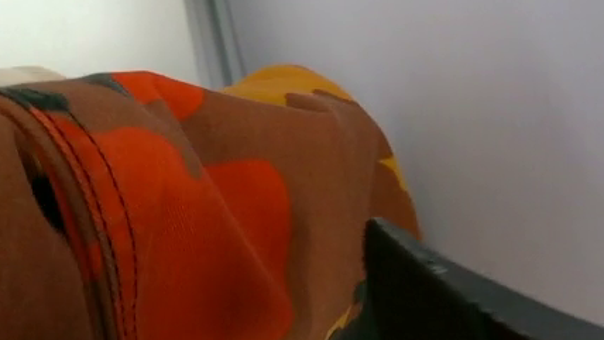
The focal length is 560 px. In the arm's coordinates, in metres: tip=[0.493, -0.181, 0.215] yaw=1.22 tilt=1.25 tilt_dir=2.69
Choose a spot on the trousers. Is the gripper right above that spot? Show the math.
Trousers: pixel (225, 278)
Spot straight below the gripper: (204, 233)
Error right in the image ≈ 0.008 m
Error up in the image ≈ -0.011 m
Image right, in the arm's axes = (cos(yaw), sin(yaw)) = (cos(1.22), sin(1.22)) = (0.344, 0.939)
Image up, in the arm's axes = (-sin(yaw), cos(yaw)) = (-0.939, 0.344)
Move = error right × image right + error up × image up = 0.008 × (0.344, 0.939) + (-0.011) × (-0.939, 0.344) = (0.013, 0.004) m
New position = tip + move = (0.493, -0.181) + (0.013, 0.004) = (0.506, -0.177) m
Distance to move = √(0.013² + 0.004²) = 0.014 m
Lined up (within 0.02 m)? 0.014 < 0.02, so yes
